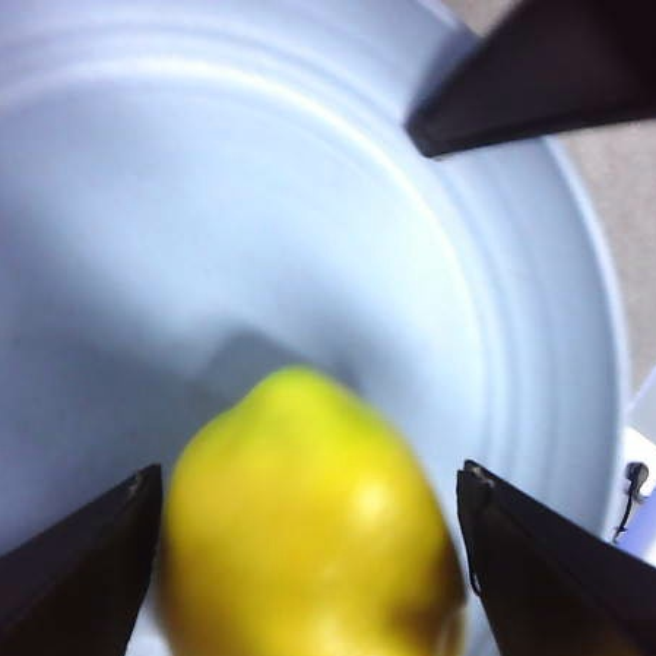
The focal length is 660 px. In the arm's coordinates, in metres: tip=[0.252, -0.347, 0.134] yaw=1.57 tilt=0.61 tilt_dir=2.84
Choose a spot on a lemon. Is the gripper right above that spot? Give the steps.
Lemon: pixel (309, 550)
Spot straight below the gripper: (311, 485)
Error right in the picture ≈ -0.005 m
Error up in the picture ≈ -0.011 m
Picture right, in the arm's axes = (cos(yaw), sin(yaw)) = (cos(1.57), sin(1.57)) = (0.001, 1.000)
Picture up, in the arm's axes = (-sin(yaw), cos(yaw)) = (-1.000, 0.001)
Move = error right * picture right + error up * picture up = -0.005 * (0.001, 1.000) + (-0.011) * (-1.000, 0.001) = (0.011, -0.005) m
Goal = tip + move = (0.252, -0.347) + (0.011, -0.005) = (0.263, -0.352) m
Length of the move = sqrt(0.011^2 + (-0.005)^2) = 0.012 m
Lined up (within 0.02 m)? 0.012 < 0.02, so yes
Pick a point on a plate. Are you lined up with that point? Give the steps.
Plate: pixel (97, 249)
Spot straight below the gripper: (311, 485)
Error right in the picture ≈ -0.049 m
Error up in the picture ≈ 0.062 m
Picture right, in the arm's axes = (cos(yaw), sin(yaw)) = (cos(1.57), sin(1.57)) = (0.001, 1.000)
Picture up, in the arm's axes = (-sin(yaw), cos(yaw)) = (-1.000, 0.001)
Move = error right * picture right + error up * picture up = -0.049 * (0.001, 1.000) + 0.062 * (-1.000, 0.001) = (-0.062, -0.049) m
Goal = tip + move = (0.252, -0.347) + (-0.062, -0.049) = (0.190, -0.396) m
Length of the move = sqrt((-0.062)^2 + (-0.049)^2) = 0.079 m
Lined up (within 0.02 m)? 0.079 >= 0.02, so no
